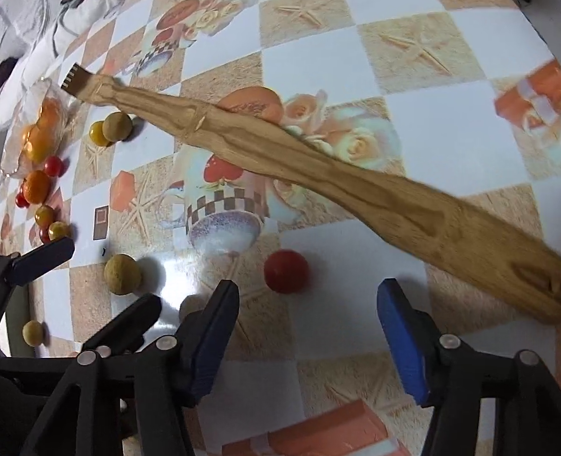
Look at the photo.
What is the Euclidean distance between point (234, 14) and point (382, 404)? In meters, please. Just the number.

0.283

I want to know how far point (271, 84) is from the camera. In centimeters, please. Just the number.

16.2

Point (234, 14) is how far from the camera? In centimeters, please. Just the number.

18.9

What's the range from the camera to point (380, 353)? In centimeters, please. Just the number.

11.7

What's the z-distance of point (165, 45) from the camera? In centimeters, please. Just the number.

21.1

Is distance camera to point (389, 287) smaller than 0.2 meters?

Yes

